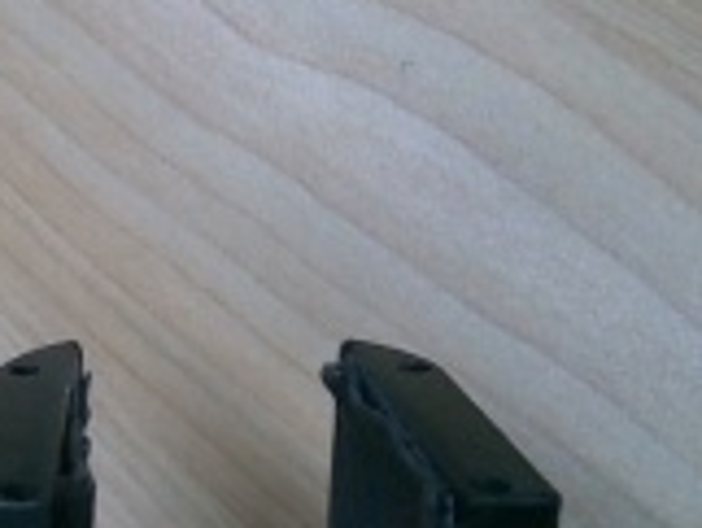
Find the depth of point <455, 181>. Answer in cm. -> 14.6 centimetres
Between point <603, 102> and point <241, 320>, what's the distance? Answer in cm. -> 6.1 centimetres
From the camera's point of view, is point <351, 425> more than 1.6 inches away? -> yes
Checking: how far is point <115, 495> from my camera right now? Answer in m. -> 0.128 metres
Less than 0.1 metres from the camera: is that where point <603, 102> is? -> no
